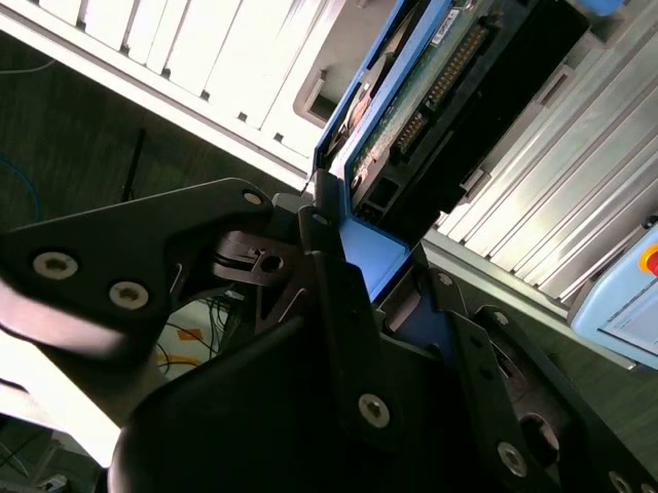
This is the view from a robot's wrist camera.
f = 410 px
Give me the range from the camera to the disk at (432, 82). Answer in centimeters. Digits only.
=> 11.6
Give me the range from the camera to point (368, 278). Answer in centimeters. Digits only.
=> 14.0
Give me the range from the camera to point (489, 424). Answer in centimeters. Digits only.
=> 7.5
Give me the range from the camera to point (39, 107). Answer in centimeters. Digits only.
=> 120.2
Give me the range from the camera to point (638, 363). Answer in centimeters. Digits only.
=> 54.8
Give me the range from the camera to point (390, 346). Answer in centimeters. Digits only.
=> 9.0
